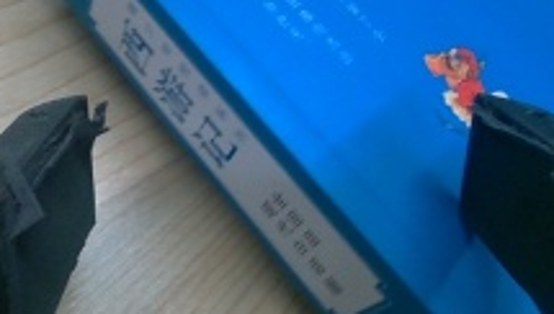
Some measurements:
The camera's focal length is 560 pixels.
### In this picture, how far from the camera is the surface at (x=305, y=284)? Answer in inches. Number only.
4.7

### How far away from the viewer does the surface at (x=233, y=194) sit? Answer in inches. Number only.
4.7

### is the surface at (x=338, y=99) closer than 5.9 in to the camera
yes

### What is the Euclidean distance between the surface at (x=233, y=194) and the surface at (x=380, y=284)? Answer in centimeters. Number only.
3.5

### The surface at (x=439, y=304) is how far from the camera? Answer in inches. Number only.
4.1

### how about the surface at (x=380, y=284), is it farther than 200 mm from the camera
no

